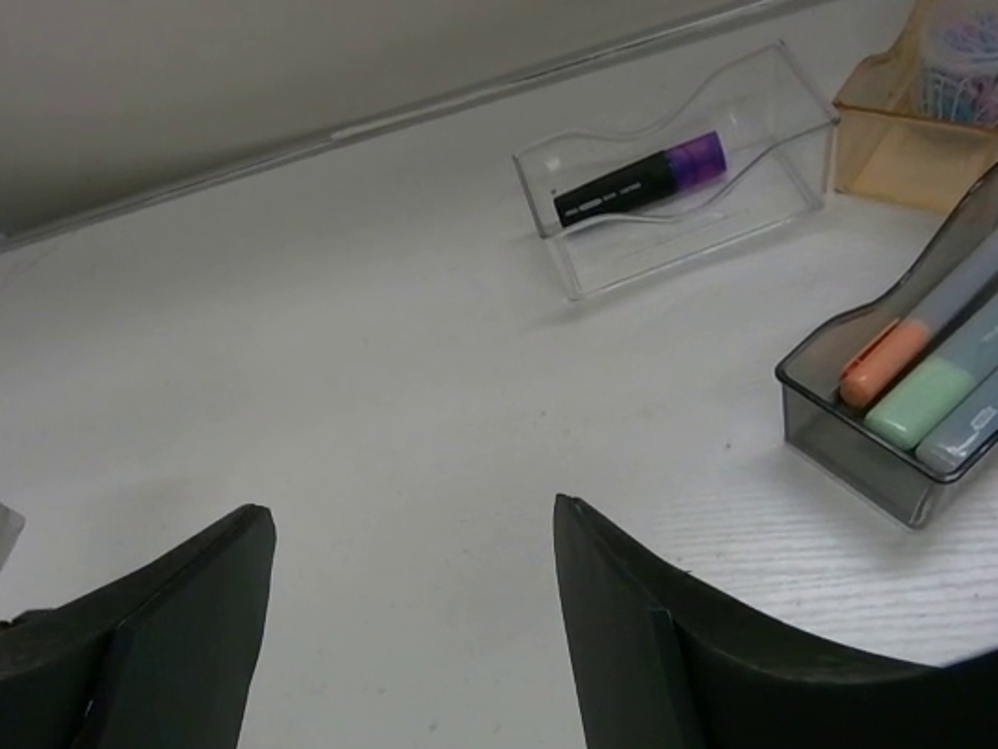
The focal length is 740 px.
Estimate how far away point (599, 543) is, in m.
0.114
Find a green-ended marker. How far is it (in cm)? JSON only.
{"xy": [995, 331], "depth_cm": 32.9}
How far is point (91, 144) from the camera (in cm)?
71.8
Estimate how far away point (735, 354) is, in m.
0.397
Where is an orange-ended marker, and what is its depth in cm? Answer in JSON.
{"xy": [900, 342], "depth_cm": 33.8}
